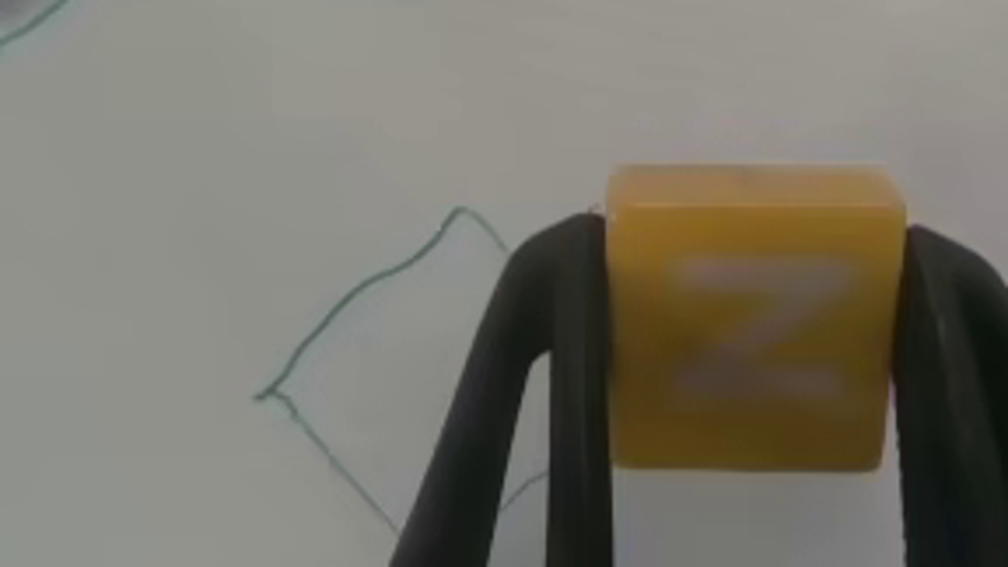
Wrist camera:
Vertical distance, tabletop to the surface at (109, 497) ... 0 cm
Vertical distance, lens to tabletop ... 18 cm
